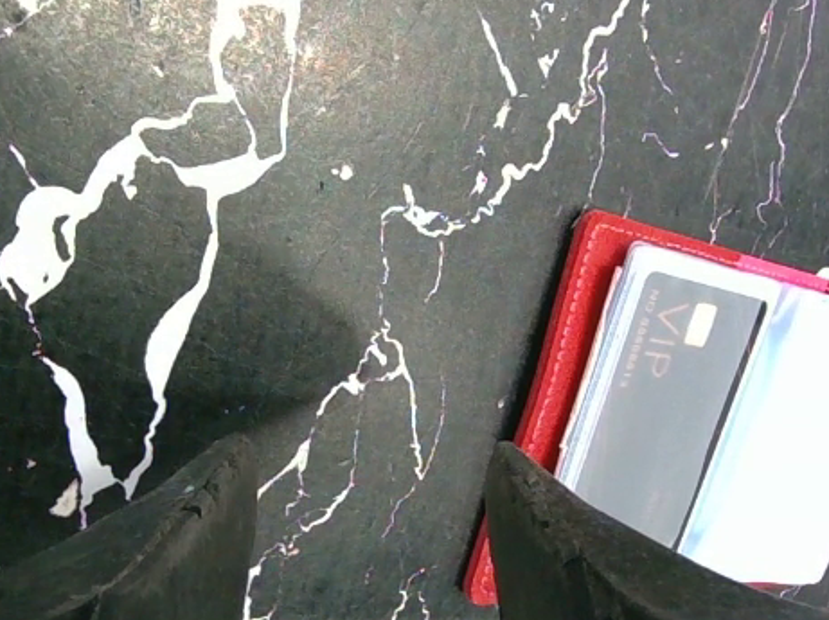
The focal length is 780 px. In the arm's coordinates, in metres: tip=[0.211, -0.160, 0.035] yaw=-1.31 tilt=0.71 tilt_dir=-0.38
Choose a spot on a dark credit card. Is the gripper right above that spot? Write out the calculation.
Dark credit card: pixel (650, 444)
Going straight down, the gripper lands at: (321, 416)
Gap right in the image ≈ 0.089 m
Gap up in the image ≈ -0.021 m
Image right, in the arm's axes = (cos(yaw), sin(yaw)) = (cos(-1.31), sin(-1.31)) = (0.258, -0.966)
Image up, in the arm's axes = (-sin(yaw), cos(yaw)) = (0.966, 0.258)
Move = gap right * image right + gap up * image up = 0.089 * (0.258, -0.966) + (-0.021) * (0.966, 0.258) = (0.003, -0.091) m
Target = tip + move = (0.211, -0.160) + (0.003, -0.091) = (0.214, -0.251) m
Length of the move = sqrt(0.003^2 + (-0.091)^2) = 0.091 m
Lined up (within 0.02 m)? 0.091 >= 0.02, so no
